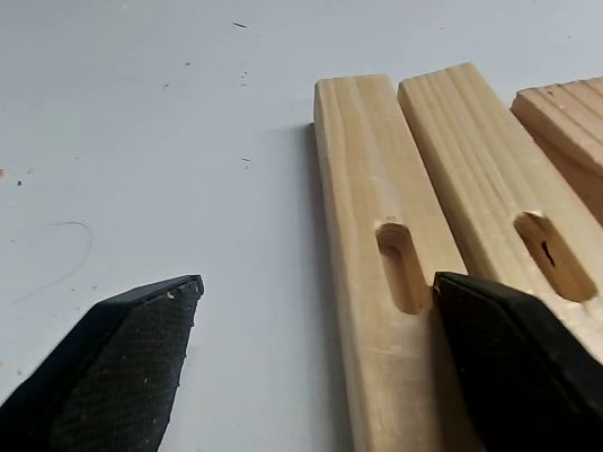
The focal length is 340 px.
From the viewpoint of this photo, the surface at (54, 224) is 14.5 cm away.
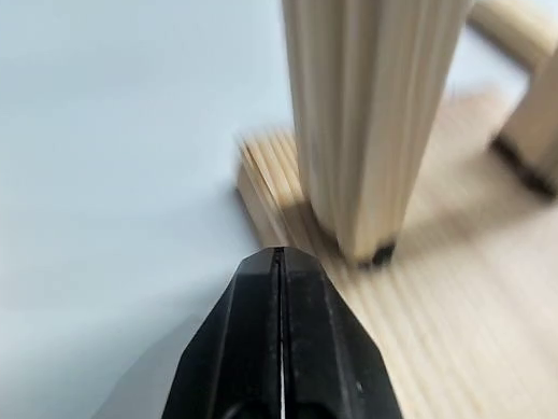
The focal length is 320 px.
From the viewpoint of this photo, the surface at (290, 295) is 6.7 cm away.
